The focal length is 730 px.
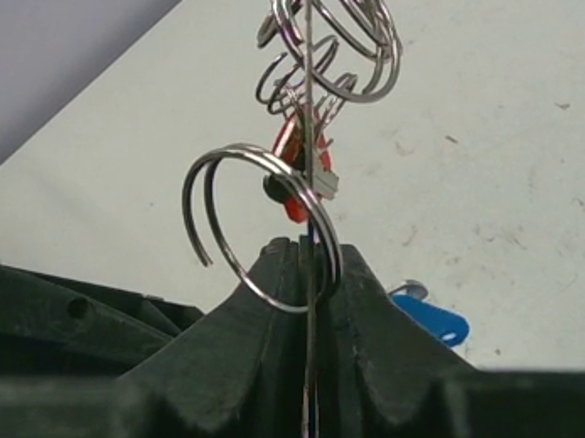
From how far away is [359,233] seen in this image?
57.8 cm

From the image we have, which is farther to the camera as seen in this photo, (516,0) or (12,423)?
(516,0)

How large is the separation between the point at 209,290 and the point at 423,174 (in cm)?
19.6

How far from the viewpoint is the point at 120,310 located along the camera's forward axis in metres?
0.298

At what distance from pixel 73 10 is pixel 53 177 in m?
0.178

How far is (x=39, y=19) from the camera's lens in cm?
74.0

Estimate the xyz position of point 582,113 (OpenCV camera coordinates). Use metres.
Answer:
(0.229, -0.083, 0.562)

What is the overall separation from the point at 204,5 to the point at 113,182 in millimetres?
236

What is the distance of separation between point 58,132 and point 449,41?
412mm

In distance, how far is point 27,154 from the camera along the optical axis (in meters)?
0.772

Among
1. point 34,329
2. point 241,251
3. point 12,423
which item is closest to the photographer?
point 12,423

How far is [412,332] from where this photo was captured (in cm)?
9.3

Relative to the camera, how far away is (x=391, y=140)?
0.614 metres

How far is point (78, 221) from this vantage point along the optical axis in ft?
2.275

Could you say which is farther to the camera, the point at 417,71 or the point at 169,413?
the point at 417,71

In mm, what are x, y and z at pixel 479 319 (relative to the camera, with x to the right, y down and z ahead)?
(129, 68, 506)

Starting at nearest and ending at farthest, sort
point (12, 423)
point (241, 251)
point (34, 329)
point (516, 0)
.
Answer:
point (12, 423) → point (34, 329) → point (241, 251) → point (516, 0)

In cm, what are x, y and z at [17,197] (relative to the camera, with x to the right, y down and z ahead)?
(-27.3, -2.2, 74.1)

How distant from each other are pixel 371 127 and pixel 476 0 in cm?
16.6

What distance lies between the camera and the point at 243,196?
64.0cm

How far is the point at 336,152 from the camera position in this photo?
0.629 meters

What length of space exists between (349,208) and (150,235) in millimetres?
182

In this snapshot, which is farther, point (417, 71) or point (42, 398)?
point (417, 71)
